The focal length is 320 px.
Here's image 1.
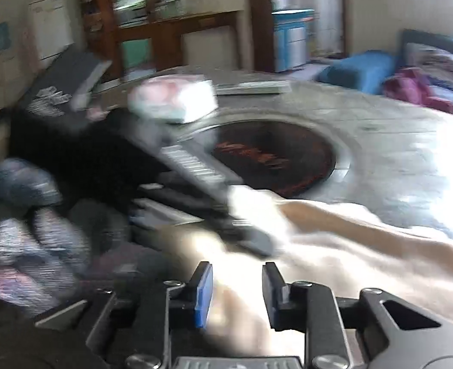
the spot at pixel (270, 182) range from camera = 363 mm
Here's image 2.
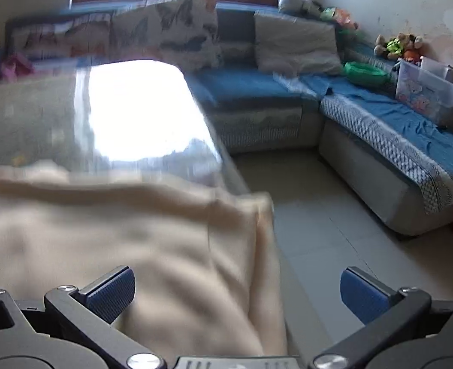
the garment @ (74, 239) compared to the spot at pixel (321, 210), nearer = the garment @ (74, 239)
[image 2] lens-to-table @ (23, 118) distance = 351 mm
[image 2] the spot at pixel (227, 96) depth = 1397 mm
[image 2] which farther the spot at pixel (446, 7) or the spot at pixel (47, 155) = the spot at pixel (446, 7)
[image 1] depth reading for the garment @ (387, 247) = 220 mm
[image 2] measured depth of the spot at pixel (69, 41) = 1458 mm
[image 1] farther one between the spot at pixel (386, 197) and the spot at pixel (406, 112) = the spot at pixel (406, 112)
